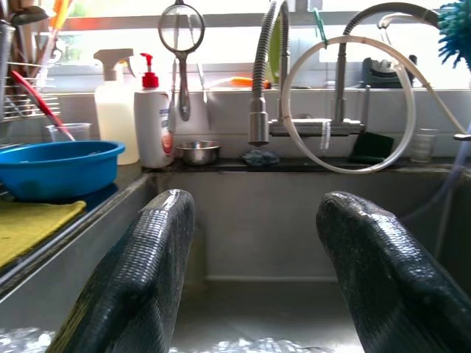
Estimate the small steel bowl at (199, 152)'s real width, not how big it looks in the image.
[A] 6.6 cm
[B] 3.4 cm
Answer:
A
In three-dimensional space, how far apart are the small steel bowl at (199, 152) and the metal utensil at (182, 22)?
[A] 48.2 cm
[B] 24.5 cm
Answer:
B
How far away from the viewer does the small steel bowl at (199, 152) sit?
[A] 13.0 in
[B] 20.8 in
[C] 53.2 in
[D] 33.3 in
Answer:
B
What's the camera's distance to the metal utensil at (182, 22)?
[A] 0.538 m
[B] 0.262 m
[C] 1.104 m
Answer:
A
